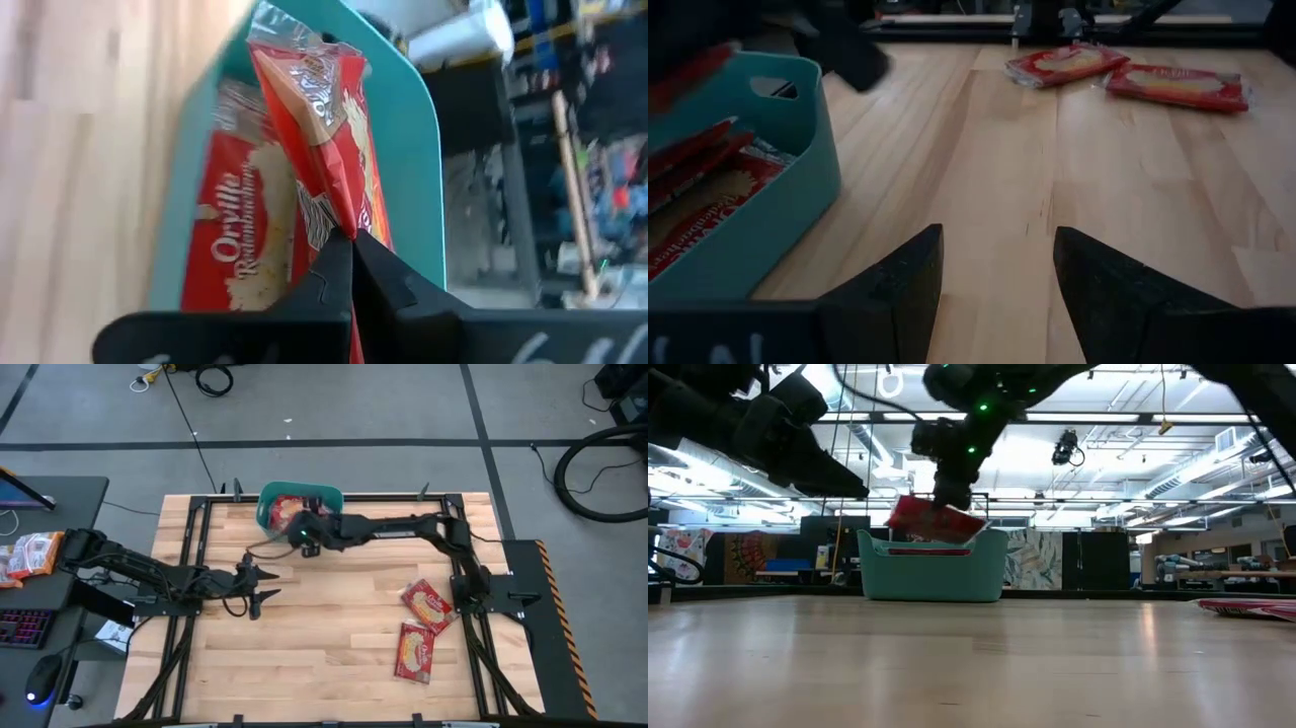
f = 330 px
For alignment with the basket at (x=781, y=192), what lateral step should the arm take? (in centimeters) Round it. 15 cm to the left
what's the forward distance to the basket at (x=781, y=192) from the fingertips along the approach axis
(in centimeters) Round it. 12 cm
